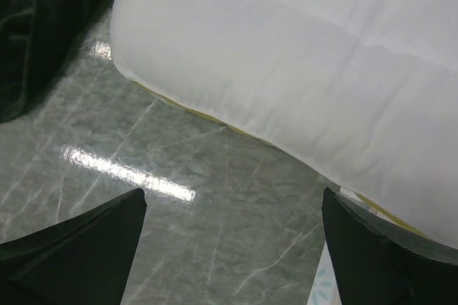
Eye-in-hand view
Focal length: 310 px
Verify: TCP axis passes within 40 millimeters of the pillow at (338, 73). No.
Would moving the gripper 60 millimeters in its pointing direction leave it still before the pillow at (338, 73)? Yes.
